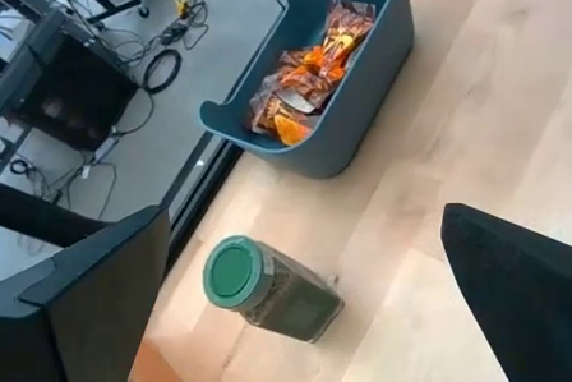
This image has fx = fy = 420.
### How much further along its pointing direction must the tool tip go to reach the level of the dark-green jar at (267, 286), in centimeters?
About 10.8 centimeters

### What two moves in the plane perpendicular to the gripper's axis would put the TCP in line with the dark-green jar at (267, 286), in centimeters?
Left by 0.8 centimeters and down by 10.1 centimeters

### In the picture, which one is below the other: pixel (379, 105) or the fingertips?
The fingertips

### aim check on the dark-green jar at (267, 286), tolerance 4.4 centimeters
Nope

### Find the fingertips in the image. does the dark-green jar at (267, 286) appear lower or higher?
Lower

